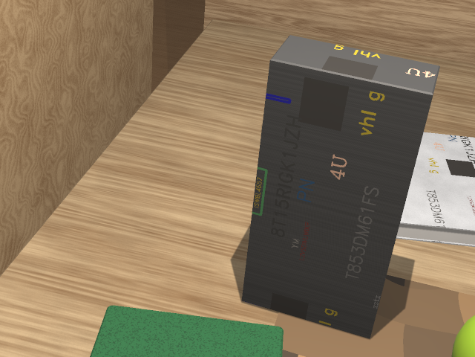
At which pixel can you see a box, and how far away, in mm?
(333, 179), 403 mm

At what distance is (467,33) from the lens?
2.734 feet

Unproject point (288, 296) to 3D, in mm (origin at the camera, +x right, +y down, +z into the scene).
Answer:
(32, 75, 457)

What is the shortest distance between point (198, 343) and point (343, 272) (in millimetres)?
98

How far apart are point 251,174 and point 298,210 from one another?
0.616ft

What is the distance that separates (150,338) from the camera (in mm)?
403

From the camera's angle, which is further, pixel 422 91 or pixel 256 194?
pixel 256 194

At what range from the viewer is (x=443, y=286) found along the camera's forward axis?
50.4 cm

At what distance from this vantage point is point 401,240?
545 millimetres

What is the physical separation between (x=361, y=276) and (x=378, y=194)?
5.9 cm

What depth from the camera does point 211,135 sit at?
0.655m

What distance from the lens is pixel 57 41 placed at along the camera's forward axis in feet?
2.240

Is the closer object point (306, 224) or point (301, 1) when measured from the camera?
point (306, 224)

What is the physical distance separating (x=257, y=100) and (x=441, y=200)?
0.758 ft

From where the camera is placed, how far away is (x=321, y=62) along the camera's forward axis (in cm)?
38.0

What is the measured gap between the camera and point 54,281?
1.558ft

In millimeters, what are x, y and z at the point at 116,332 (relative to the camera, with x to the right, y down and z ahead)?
(-68, 87, 404)

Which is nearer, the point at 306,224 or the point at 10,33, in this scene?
the point at 306,224
